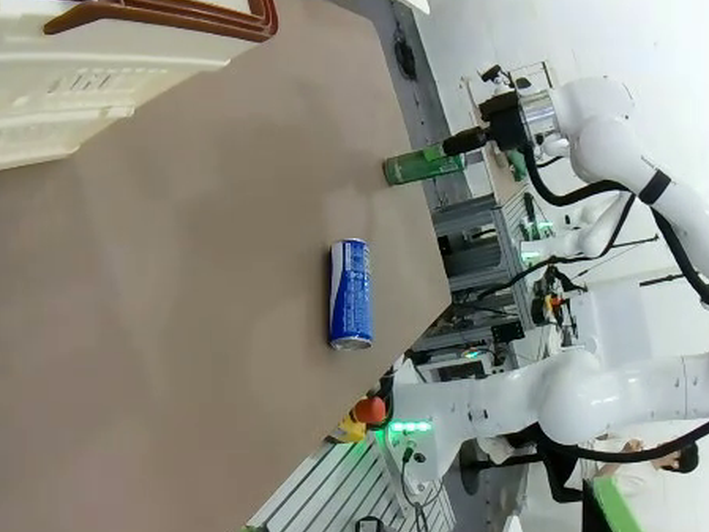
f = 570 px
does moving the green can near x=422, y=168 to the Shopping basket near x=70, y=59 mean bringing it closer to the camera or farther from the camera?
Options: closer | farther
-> closer
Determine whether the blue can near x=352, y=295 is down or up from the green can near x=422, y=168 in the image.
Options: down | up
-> down
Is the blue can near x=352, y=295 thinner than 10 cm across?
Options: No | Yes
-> Yes
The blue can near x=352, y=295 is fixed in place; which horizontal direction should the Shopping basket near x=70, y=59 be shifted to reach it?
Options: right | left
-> right
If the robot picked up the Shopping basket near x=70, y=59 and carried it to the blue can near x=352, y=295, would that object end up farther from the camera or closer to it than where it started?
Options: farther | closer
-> farther
